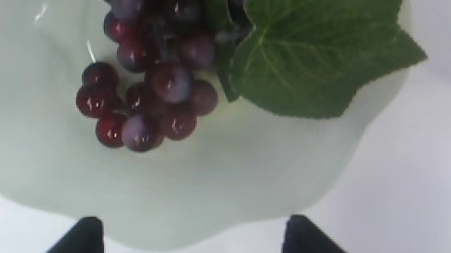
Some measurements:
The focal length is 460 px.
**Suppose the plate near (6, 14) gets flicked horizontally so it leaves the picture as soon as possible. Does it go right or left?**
left

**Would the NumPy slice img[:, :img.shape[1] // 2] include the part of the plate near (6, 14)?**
yes

